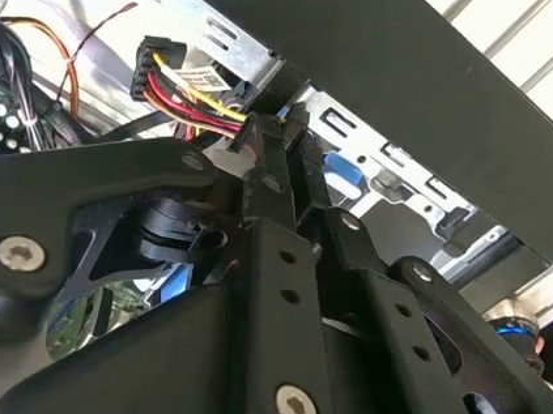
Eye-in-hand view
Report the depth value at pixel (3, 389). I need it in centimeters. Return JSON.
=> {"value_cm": 6.1}
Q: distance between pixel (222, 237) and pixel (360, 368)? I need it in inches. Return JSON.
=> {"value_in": 1.6}
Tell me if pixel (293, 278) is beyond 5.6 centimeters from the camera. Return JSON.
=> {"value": true}
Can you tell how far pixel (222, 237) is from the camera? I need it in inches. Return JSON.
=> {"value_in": 4.3}
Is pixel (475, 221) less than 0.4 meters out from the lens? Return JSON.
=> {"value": true}
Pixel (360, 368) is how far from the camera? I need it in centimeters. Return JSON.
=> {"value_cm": 8.7}
